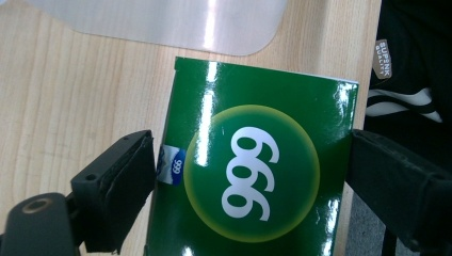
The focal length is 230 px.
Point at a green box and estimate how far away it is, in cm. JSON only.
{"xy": [253, 157], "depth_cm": 9.2}
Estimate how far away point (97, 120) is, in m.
0.180
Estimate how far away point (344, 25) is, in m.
0.167
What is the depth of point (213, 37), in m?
0.174
